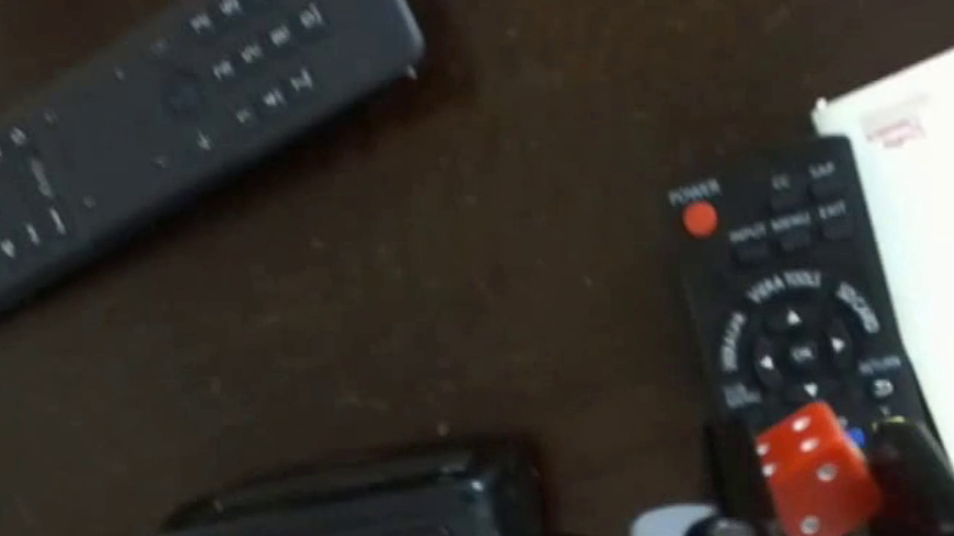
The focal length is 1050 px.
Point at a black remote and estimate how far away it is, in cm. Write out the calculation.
Location: (288, 39)
Edges: (104, 51), (191, 196)
Span in pixels = √((191 − 104)² + (196 − 51)²) = 169 px
Physical span ≈ 4.7 cm
Distance = focal length × physical span / span in pixels = 1050 × 4.7 / 169 = 29.2 cm
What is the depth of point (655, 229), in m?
0.299
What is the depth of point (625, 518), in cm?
30.6
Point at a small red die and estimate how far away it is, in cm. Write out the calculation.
Location: (818, 477)
Edges: (783, 422), (847, 534)
Span in pixels = √((847 − 783)² + (534 − 422)²) = 129 px
Physical span ≈ 2.0 cm
Distance = focal length × physical span / span in pixels = 1050 × 2.0 / 129 = 16.3 cm
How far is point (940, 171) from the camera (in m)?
0.282
